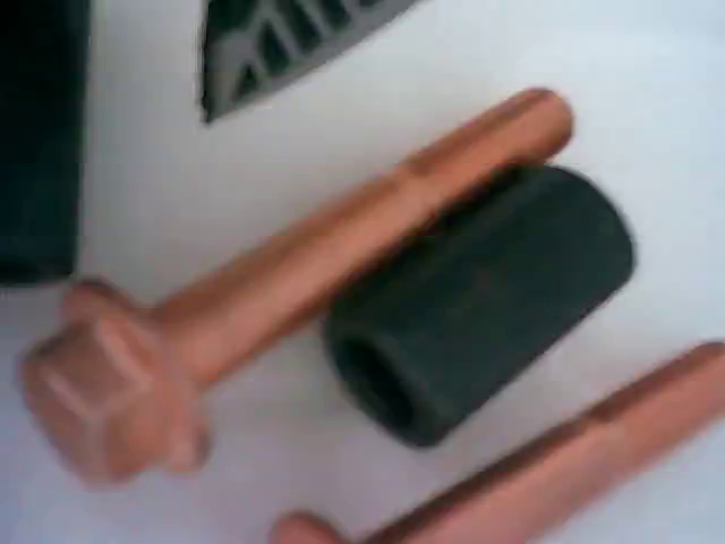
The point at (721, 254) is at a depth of 4.9 in.
